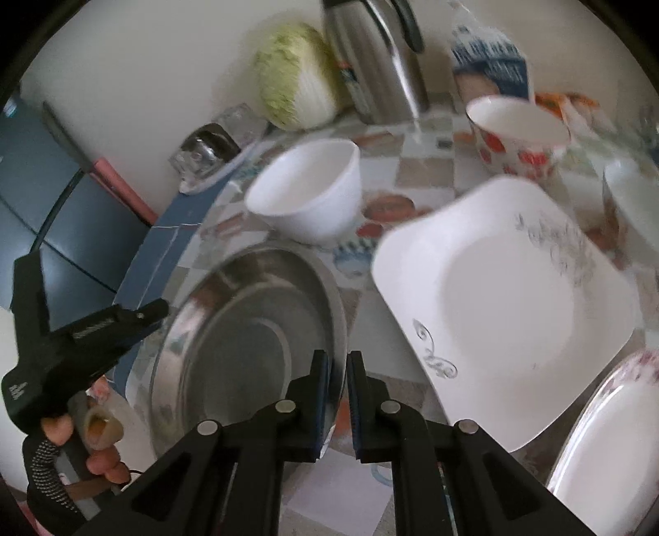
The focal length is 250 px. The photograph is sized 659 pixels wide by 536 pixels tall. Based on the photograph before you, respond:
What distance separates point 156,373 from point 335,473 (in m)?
0.187

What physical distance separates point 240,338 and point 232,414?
0.064 metres

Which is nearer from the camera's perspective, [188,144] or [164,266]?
[164,266]

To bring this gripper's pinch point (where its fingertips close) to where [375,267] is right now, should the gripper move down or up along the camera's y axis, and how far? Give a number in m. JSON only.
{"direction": "up", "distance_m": 0.052}

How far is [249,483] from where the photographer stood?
1.79 inches

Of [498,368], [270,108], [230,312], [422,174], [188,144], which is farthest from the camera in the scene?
[188,144]

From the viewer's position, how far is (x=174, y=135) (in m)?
0.645

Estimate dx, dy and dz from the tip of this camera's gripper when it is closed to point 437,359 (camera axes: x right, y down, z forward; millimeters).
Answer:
(61, 5, 11)

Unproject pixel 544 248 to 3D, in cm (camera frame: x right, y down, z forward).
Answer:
(16.7, -3.3, 14.7)

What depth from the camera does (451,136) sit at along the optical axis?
260 millimetres

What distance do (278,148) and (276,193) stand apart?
0.224m

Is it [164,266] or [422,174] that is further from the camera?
[164,266]

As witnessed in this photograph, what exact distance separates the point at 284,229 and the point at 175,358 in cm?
16.5

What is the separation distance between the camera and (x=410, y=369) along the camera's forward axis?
16.1cm

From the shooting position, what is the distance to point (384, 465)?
0.436ft

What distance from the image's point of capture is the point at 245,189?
37.5cm

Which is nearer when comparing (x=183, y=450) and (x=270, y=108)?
(x=183, y=450)

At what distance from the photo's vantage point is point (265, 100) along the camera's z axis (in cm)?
32.8

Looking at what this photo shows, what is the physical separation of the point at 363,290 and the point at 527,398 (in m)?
0.148

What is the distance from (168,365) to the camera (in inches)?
7.92

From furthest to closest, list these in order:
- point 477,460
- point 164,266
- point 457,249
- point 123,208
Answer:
point 123,208 → point 164,266 → point 457,249 → point 477,460

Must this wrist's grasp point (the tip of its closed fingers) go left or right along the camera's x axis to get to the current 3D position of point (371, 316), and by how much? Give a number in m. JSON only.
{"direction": "right", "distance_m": 0.028}

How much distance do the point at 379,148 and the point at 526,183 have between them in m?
0.203

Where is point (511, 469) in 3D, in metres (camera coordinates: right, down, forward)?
(0.048, 0.049, 0.043)

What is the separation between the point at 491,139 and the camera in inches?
6.33

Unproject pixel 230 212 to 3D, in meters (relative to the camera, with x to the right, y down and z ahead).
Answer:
(-0.162, -0.122, 0.358)

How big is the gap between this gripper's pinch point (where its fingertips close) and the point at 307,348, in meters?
0.040
